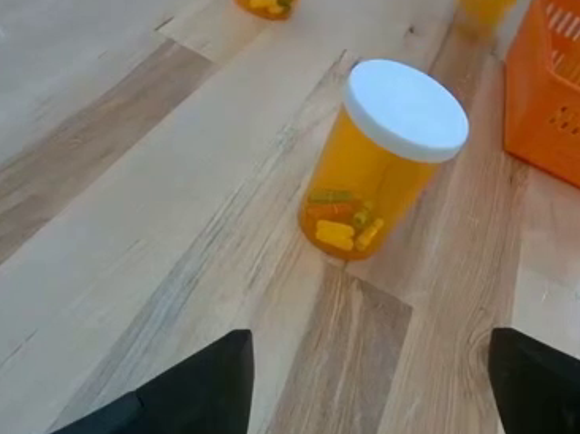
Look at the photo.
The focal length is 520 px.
the upright bottle, width
In centimetres, please. Tell me briefly.
Answer: 3.9 centimeters wide.
I'd like the real length of the upright bottle, please. In centimetres, please. Tell me briefly.
Answer: About 7.7 centimeters, I think.
the depth at the upright bottle (centimetres)? Tell me briefly.
Answer: Maybe 16.9 centimeters.
